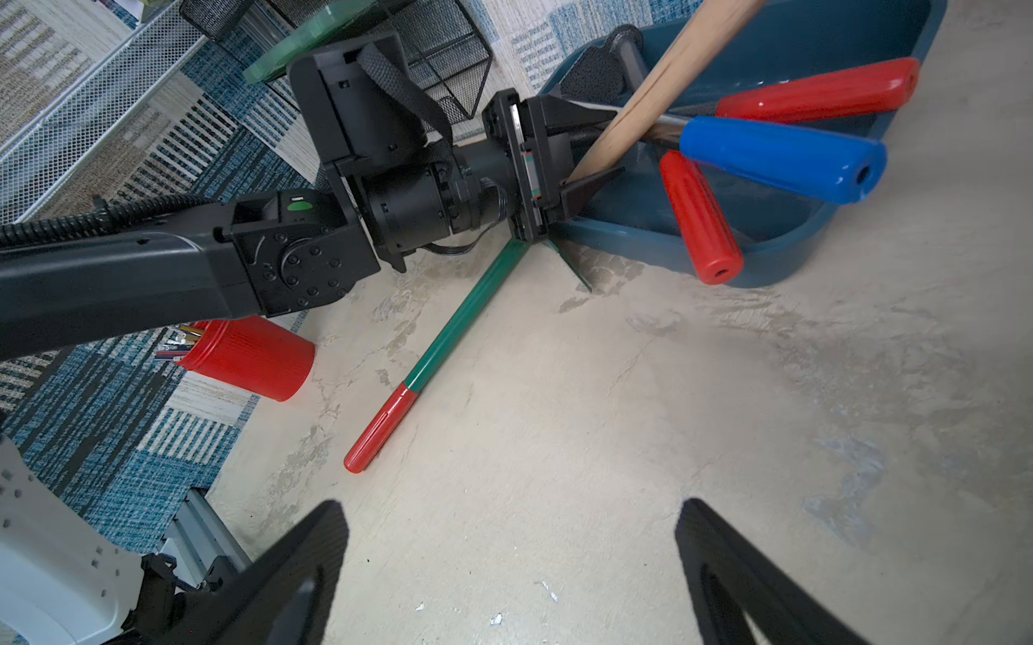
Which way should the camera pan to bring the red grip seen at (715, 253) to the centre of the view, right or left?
right
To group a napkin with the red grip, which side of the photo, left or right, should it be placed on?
right
